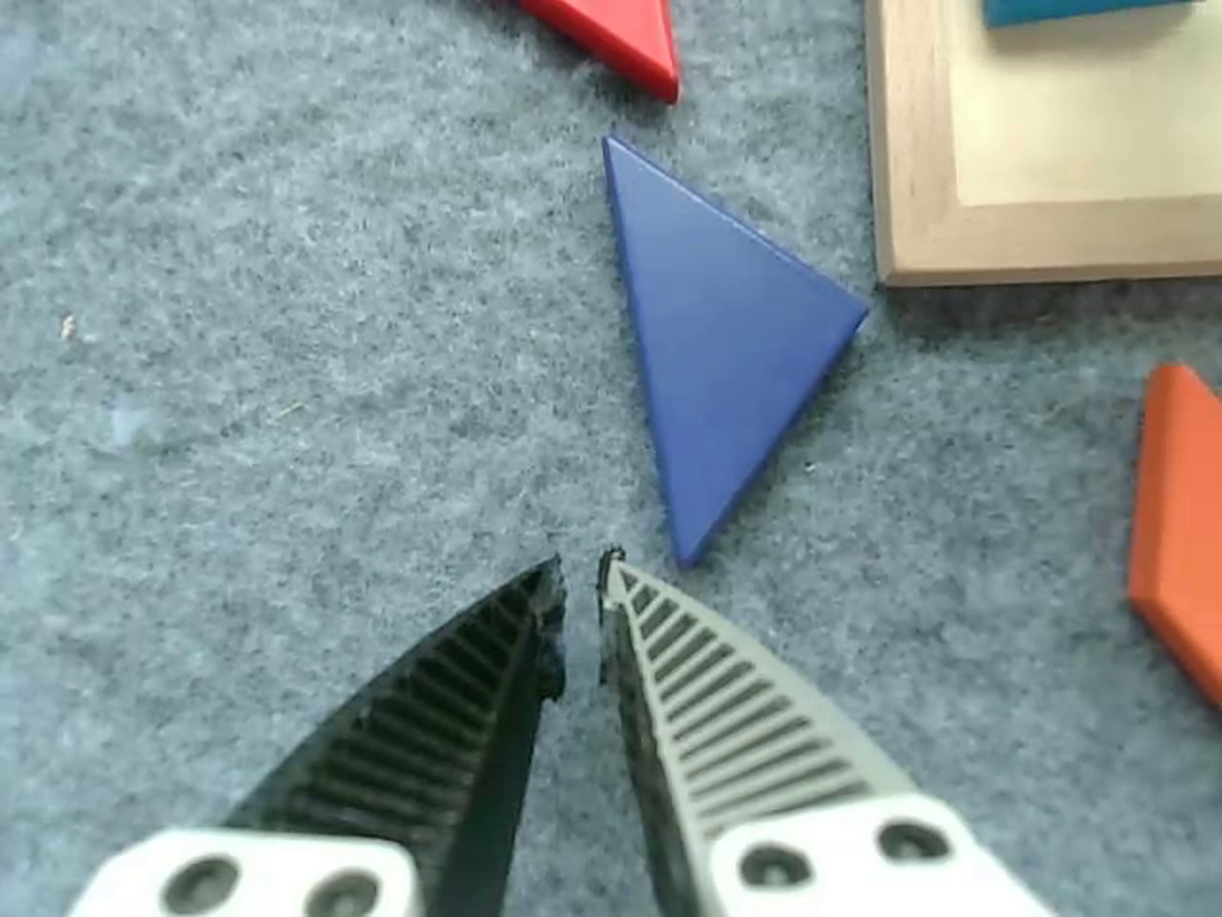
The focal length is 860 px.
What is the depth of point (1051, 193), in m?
0.131
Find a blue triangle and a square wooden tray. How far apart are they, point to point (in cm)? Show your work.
Blue triangle: at (745, 329), depth ≈ 12.6 cm
Square wooden tray: at (1051, 151), depth ≈ 13.2 cm
Offset in the image plane ≈ 5.5 cm
Depth offset = 13.2 − 12.6 = 0.6 cm
Total distance = √(offset in the image plane² + depth offset²) = √(5.5² + 0.6²) = 5.5 cm
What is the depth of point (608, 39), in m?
0.130
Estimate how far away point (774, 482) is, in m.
0.133
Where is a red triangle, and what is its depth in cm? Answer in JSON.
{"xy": [625, 33], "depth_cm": 12.9}
